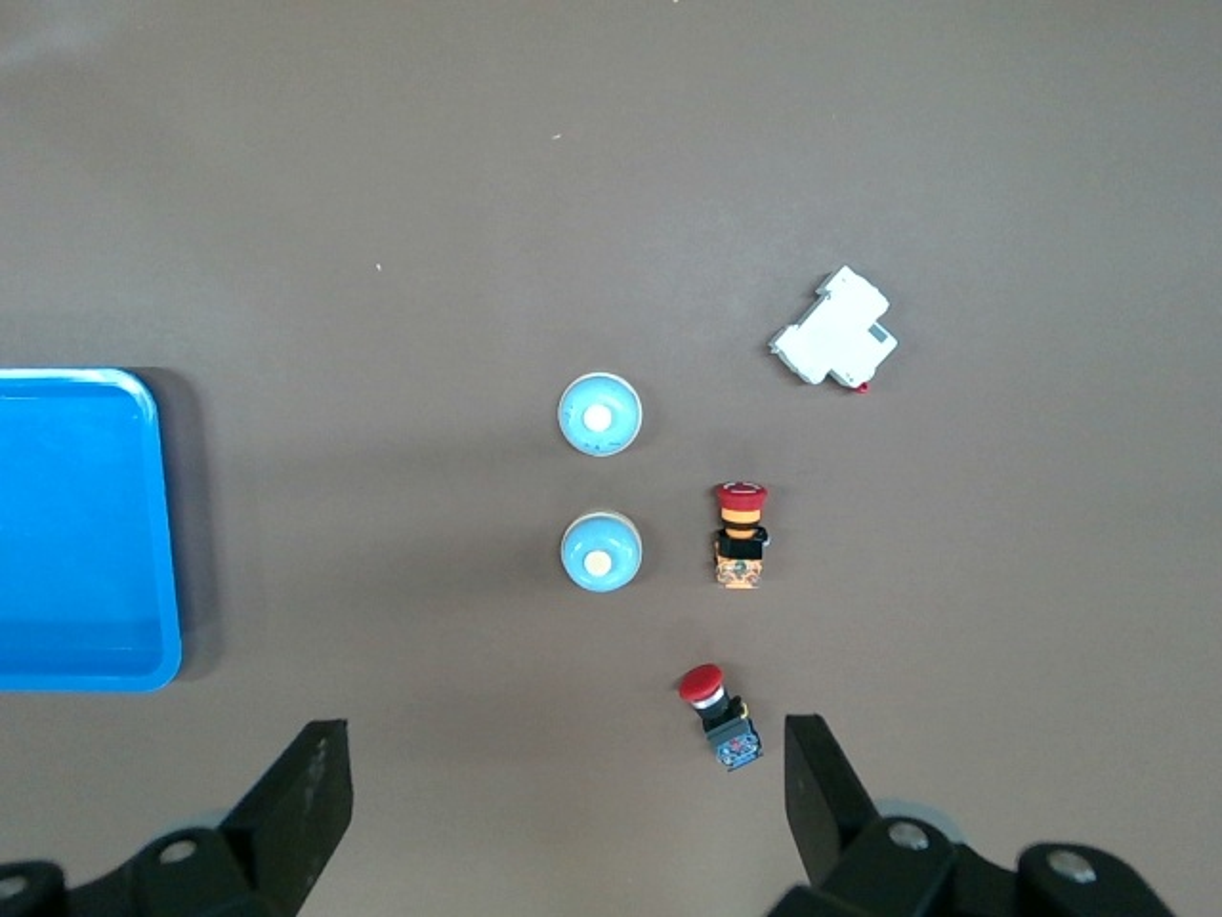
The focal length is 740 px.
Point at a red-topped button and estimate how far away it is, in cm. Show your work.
Location: (701, 682)
Opposite edges: (681, 693), (722, 672)
Span in the image = √((722 - 681)² + (693 - 672)²) = 46 px
True span ≈ 3.6 cm
Distance = focal length × true span / span in the image = 740 × 3.6 / 46 = 57.9 cm
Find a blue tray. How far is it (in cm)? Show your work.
Location: (86, 568)
Opposite edges: (90, 369), (90, 690)
Span in the image = 690 - 369 = 321 px
True span ≈ 26.2 cm
Distance = focal length × true span / span in the image = 740 × 26.2 / 321 = 60.4 cm
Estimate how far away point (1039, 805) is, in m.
0.605
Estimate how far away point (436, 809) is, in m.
0.634
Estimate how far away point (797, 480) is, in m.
0.576
